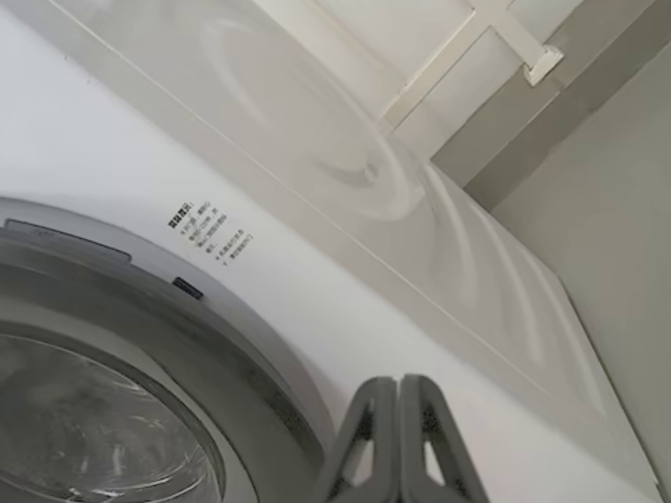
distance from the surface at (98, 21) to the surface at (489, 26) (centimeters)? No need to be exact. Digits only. 87
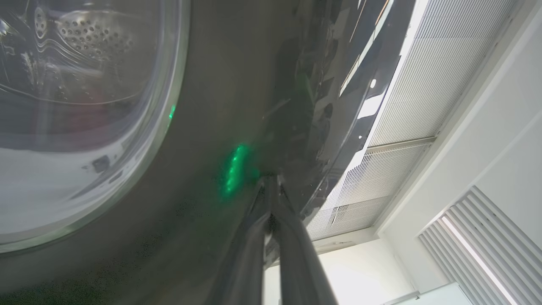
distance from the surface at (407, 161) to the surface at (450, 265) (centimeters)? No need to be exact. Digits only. 103
